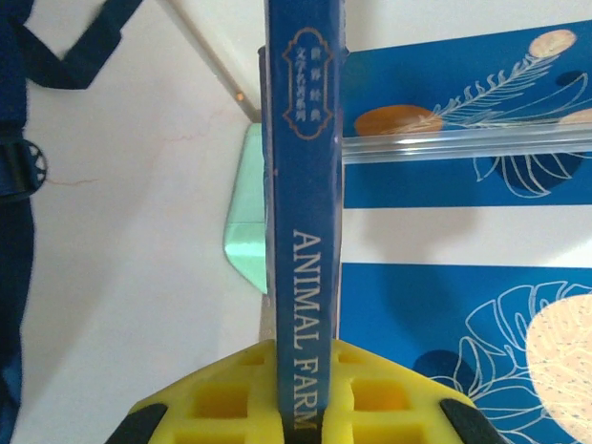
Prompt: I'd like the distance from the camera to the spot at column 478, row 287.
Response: approximately 669 millimeters

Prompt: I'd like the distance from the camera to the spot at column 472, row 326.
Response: approximately 655 millimeters

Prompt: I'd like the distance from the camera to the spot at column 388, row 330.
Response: approximately 691 millimeters

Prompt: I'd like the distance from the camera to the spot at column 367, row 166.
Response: approximately 784 millimeters

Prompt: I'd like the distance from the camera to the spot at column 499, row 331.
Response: approximately 640 millimeters

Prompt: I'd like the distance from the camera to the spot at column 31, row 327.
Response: approximately 259 millimeters

